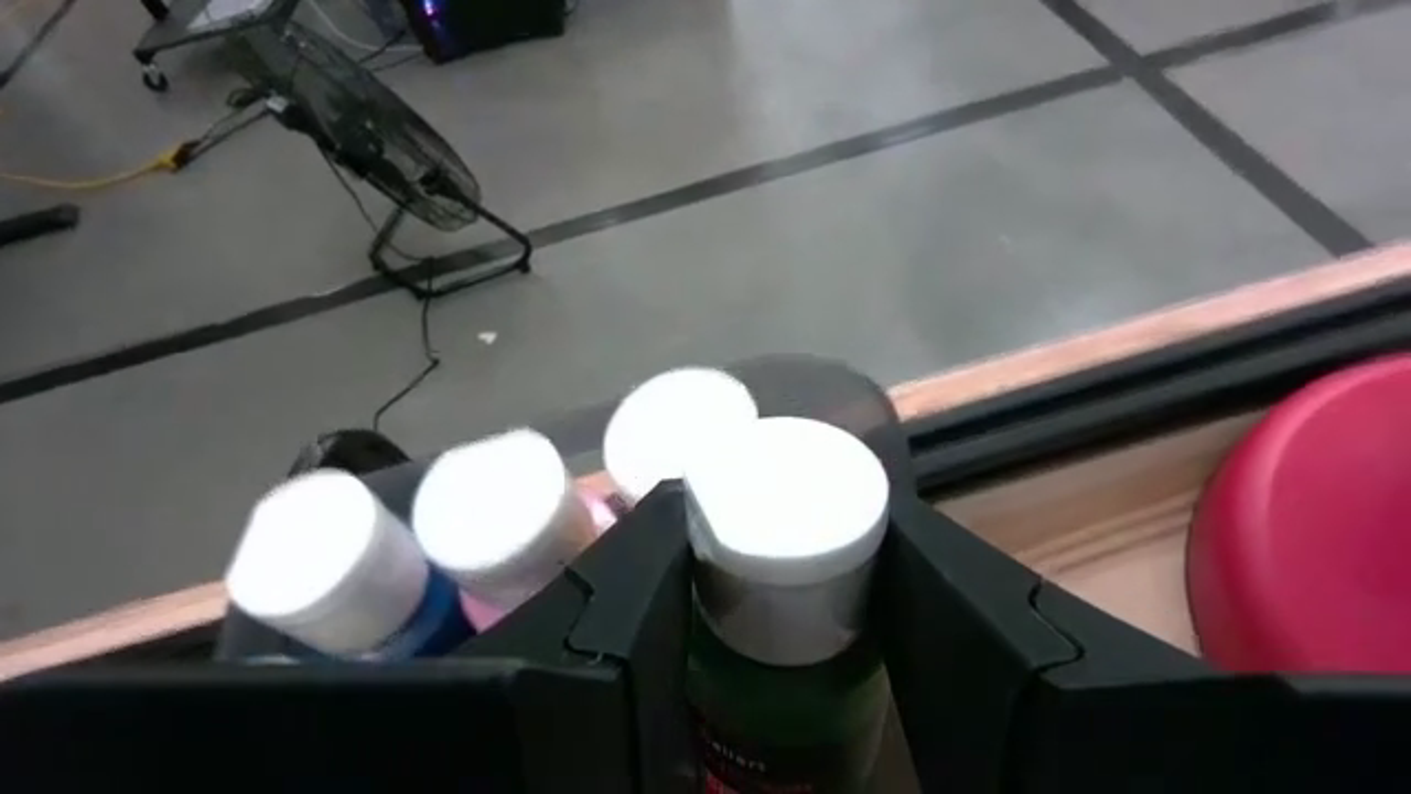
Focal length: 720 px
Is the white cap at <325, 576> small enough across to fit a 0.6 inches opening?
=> no
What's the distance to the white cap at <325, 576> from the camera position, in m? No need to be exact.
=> 0.12
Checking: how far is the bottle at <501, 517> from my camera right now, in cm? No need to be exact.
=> 12
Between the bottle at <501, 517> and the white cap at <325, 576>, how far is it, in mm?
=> 30
